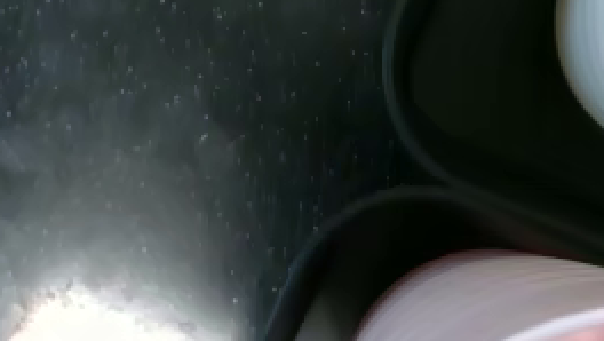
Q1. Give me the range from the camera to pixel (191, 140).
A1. That's 154 millimetres.

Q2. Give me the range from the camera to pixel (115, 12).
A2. That's 152 millimetres.

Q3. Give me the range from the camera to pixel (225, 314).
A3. That's 158 millimetres.

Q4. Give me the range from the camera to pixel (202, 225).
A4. That's 156 millimetres.

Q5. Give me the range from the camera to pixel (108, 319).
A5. That's 157 millimetres.

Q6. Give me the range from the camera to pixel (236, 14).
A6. That's 153 millimetres.

